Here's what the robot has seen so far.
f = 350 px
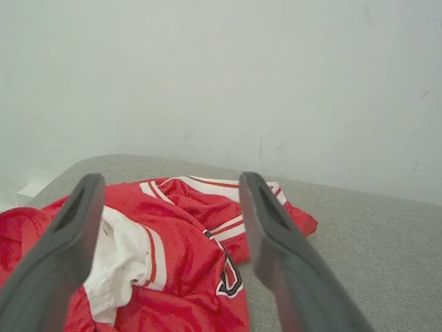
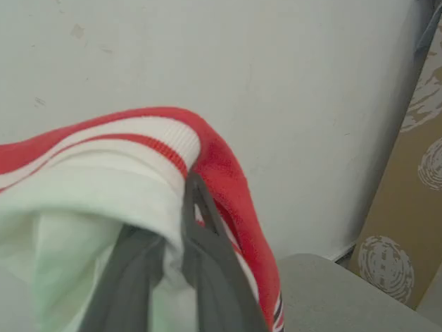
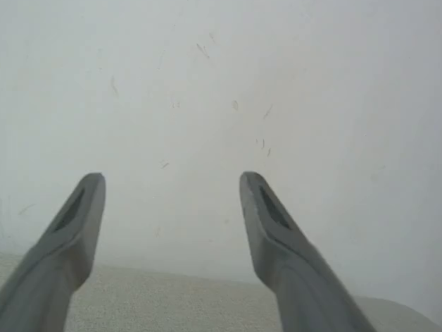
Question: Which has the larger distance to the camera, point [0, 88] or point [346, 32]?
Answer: Point [346, 32].

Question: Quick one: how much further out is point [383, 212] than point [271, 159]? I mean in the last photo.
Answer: Roughly 14.7 centimeters.

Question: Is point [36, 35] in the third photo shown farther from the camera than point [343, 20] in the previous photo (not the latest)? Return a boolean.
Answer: False

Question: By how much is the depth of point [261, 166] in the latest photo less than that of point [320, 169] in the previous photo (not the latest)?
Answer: 35.3 centimeters.

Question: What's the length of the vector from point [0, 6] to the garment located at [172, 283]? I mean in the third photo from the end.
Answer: Roughly 63.2 centimeters.

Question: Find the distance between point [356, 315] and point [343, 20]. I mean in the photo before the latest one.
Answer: Roughly 60.1 centimeters.

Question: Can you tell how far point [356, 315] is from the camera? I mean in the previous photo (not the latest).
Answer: Roughly 69.4 centimeters.

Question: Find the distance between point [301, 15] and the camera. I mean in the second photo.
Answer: Roughly 67.3 centimeters.

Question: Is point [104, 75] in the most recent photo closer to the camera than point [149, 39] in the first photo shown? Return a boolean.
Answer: True

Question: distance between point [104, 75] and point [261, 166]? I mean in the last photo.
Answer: Roughly 31.7 centimeters.

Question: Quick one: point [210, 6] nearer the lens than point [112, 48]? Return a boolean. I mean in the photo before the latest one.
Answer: False

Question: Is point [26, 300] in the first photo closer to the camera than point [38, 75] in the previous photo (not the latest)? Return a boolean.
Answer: True

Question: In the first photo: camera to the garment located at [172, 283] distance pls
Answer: Roughly 27.0 centimeters.

